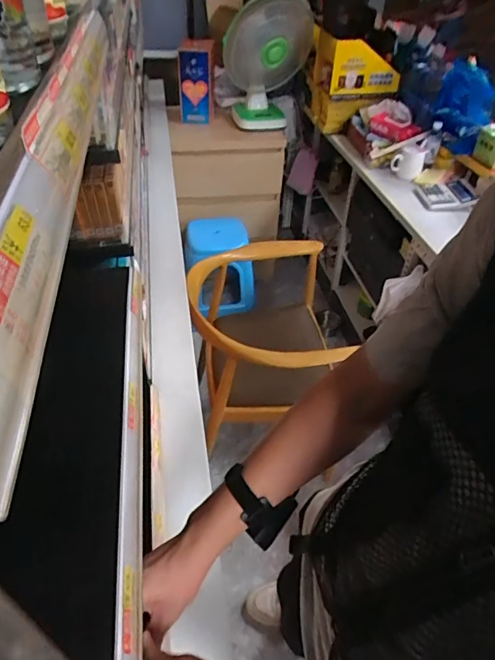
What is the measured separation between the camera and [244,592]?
1346mm

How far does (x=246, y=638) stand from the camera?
1263 millimetres

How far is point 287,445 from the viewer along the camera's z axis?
49.8 cm

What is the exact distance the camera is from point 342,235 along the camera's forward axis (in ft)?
6.164

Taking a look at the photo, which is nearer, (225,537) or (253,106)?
(225,537)

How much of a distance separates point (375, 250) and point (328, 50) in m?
0.692

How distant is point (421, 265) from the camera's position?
1.391m

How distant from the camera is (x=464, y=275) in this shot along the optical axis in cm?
35.6

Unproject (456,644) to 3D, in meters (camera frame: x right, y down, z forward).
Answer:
(0.122, 0.184, 0.270)

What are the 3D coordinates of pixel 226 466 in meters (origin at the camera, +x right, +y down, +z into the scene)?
(-0.078, 0.503, 1.675)

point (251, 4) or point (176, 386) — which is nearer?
point (176, 386)

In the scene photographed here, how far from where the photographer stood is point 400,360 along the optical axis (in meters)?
0.416

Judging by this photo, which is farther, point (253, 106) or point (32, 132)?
point (253, 106)

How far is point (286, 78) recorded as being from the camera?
172.6cm

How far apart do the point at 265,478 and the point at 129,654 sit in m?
0.212

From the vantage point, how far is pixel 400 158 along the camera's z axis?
150.0 cm

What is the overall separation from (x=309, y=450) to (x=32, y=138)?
39.8 centimetres

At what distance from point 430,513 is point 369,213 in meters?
1.474

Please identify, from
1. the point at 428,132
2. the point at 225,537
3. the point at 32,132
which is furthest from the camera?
the point at 428,132

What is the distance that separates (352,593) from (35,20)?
0.526 metres

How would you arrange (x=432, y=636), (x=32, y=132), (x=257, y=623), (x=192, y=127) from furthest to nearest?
(x=192, y=127) → (x=257, y=623) → (x=432, y=636) → (x=32, y=132)

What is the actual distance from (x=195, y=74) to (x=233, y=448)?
1349mm

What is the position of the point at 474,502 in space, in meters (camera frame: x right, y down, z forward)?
(0.138, 0.106, 0.281)
